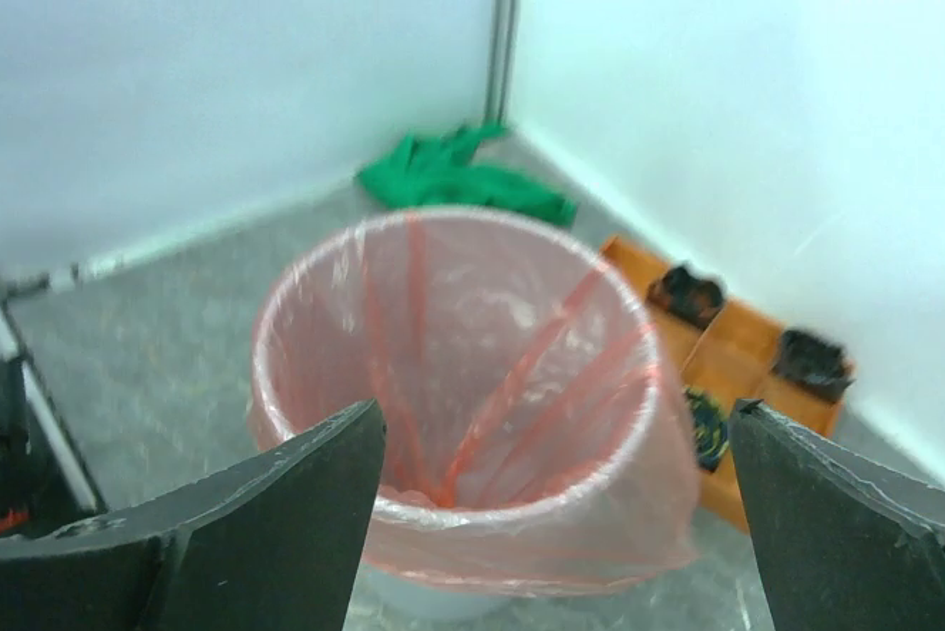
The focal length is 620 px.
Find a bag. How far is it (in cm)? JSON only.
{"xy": [460, 356], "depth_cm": 51.4}
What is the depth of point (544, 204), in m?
0.842
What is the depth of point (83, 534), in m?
0.072
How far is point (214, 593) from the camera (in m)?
0.077
